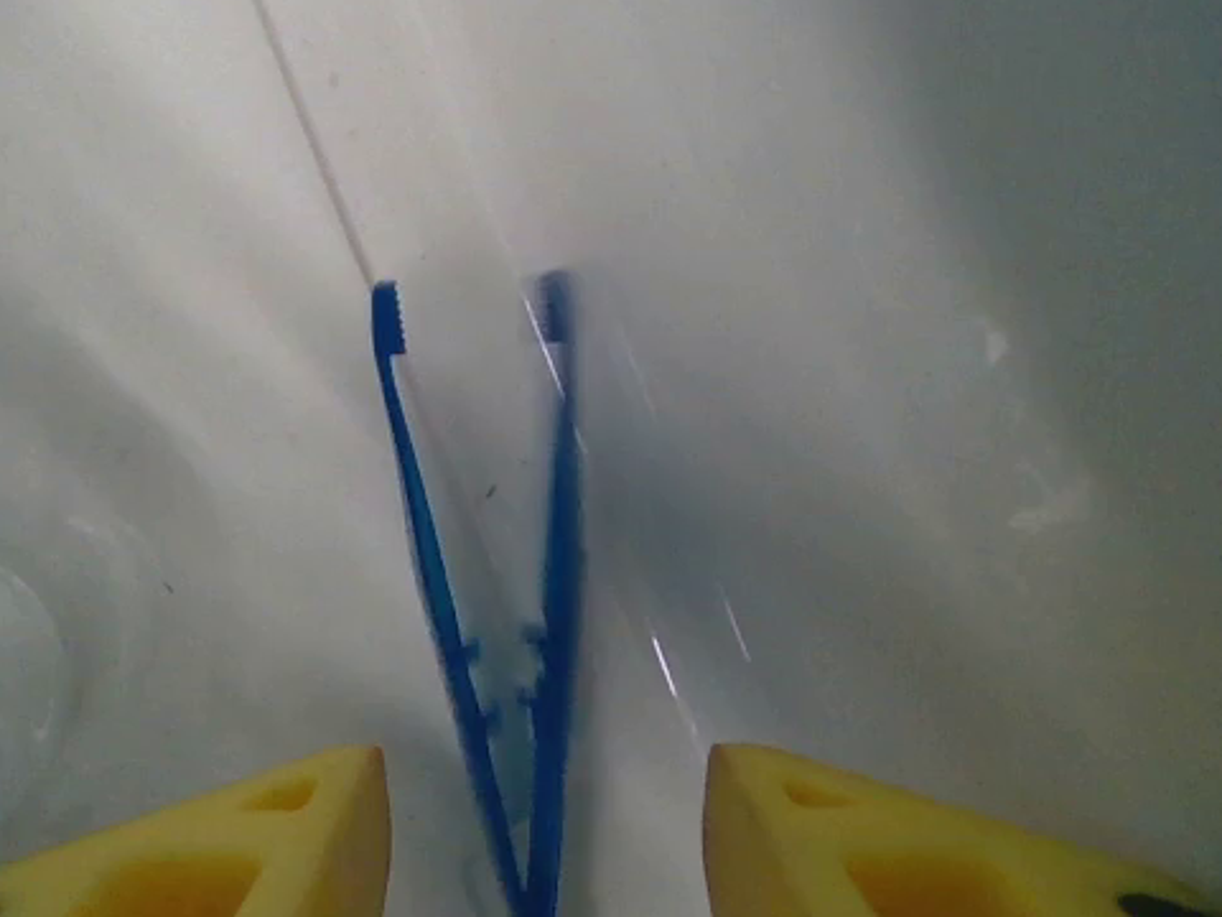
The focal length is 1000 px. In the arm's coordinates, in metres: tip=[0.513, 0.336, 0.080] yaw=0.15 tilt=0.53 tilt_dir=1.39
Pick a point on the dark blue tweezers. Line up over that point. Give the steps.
Dark blue tweezers: at (546, 816)
Going straight down, the gripper lands at: (473, 672)
Gap right in the picture ≈ 0.011 m
Gap up in the picture ≈ -0.022 m
Picture right, in the arm's axes = (cos(yaw), sin(yaw)) = (cos(0.15), sin(0.15)) = (0.989, 0.149)
Picture up, in the arm's axes = (-sin(yaw), cos(yaw)) = (-0.149, 0.989)
Move = gap right * picture right + gap up * picture up = 0.011 * (0.989, 0.149) + (-0.022) * (-0.149, 0.989) = (0.014, -0.020) m
Goal = tip + move = (0.513, 0.336) + (0.014, -0.020) = (0.527, 0.316) m
Distance to move = sqrt(0.014^2 + (-0.020)^2) = 0.024 m
Lined up already (within 0.02 m)? 0.024 >= 0.02, so no
